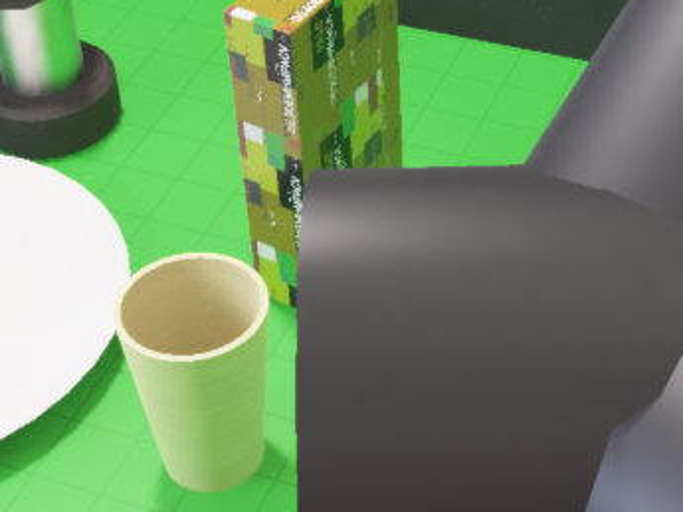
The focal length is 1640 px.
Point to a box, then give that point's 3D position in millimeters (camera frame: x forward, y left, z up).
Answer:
[313,85], at (765, 13, 80)

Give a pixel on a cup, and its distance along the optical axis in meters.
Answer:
[198, 390], 0.709 meters

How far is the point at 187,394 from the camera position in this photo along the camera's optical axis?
0.711 m

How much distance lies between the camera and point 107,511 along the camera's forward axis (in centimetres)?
76.2

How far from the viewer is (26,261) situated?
2.910 feet

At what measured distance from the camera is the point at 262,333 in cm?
71.5
